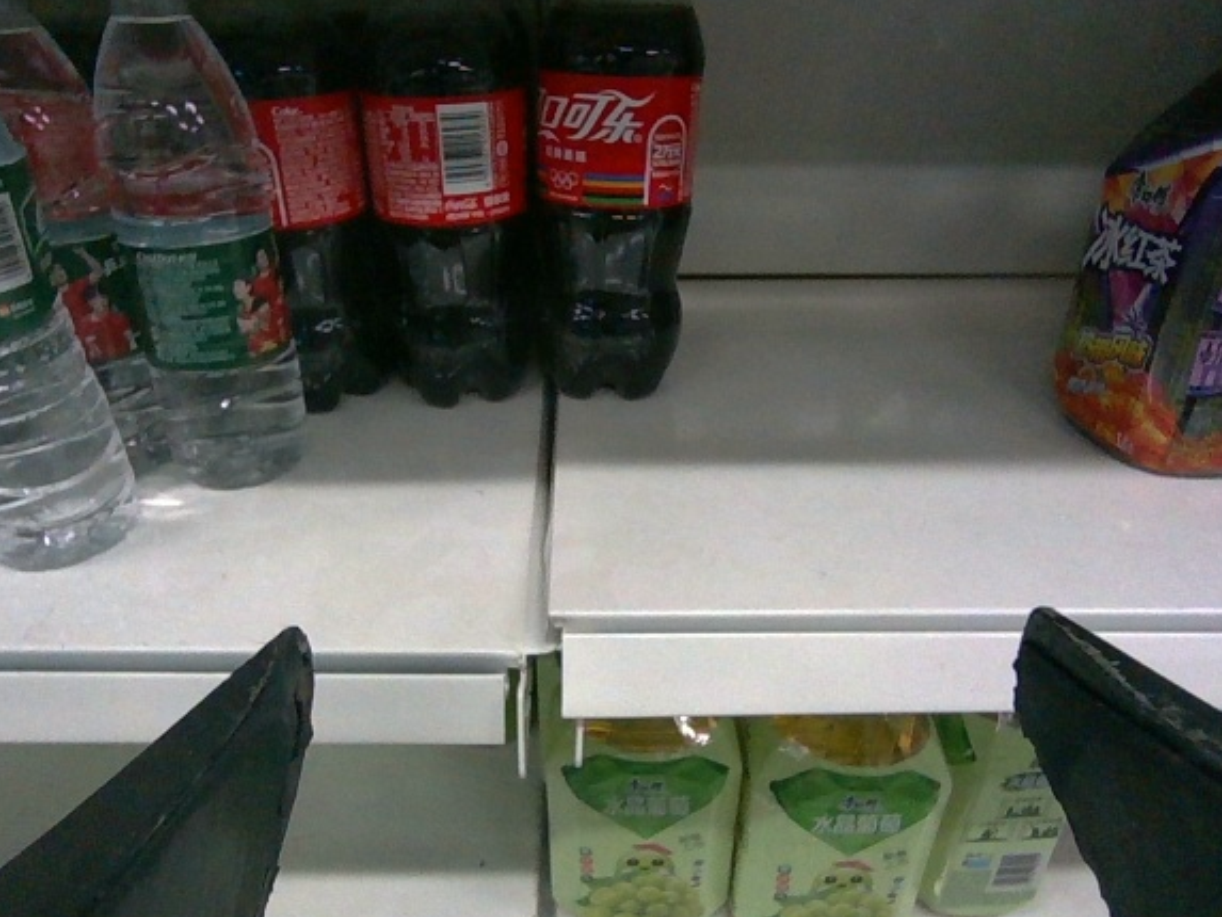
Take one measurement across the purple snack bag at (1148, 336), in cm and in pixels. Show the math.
True size ≈ 15.6 cm
Opposite edges: (1148, 124), (1148, 470)
Size in the image = 470 - 124 = 346 px
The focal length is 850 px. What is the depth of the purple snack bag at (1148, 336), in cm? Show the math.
Distance = focal length × true size / size in the image = 850 × 15.6 / 346 = 38.3 cm
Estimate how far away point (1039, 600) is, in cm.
31.5
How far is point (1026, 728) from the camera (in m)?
0.097
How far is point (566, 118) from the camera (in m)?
0.382
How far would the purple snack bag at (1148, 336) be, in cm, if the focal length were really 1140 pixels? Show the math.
Distance = focal length × true size / size in the image = 1140 × 15.6 / 346 = 51.4 cm
